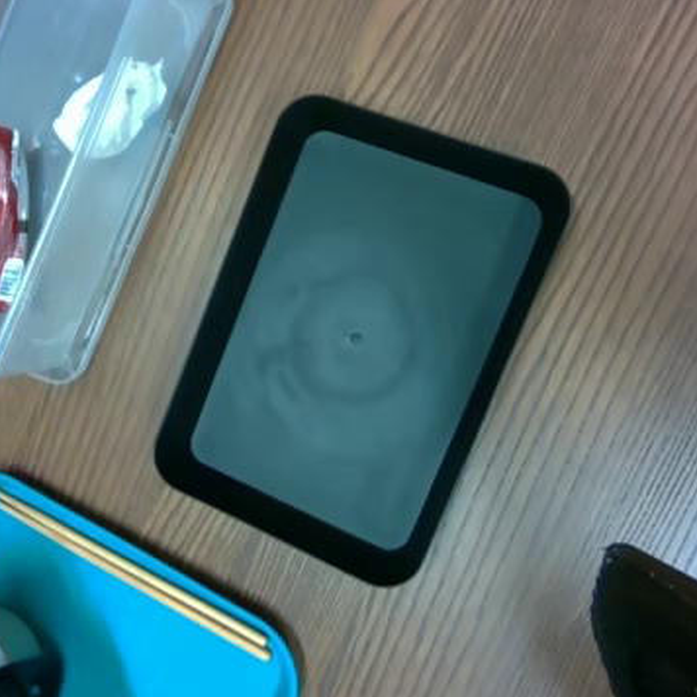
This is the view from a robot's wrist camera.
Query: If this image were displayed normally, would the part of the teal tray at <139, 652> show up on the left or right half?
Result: left
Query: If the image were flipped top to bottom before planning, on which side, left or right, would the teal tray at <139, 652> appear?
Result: left
